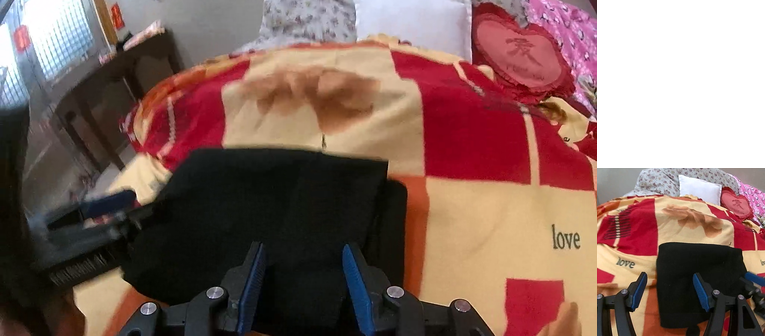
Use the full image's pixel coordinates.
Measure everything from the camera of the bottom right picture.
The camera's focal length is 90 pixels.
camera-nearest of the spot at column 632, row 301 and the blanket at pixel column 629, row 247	the spot at column 632, row 301
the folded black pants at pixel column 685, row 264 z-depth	166 millimeters
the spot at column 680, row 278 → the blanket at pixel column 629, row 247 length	150 millimeters
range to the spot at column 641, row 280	92 millimeters
